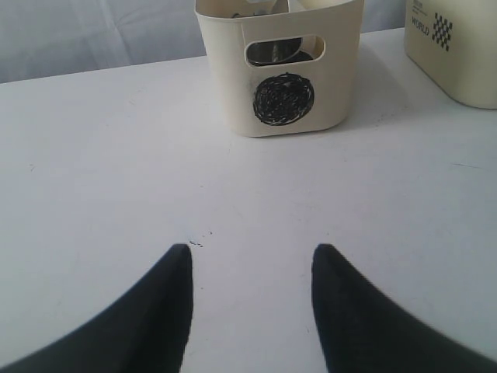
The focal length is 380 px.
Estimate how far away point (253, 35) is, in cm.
36.1
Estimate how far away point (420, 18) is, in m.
0.51
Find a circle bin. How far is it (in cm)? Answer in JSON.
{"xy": [285, 96], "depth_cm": 40.7}
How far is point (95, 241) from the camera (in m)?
0.35
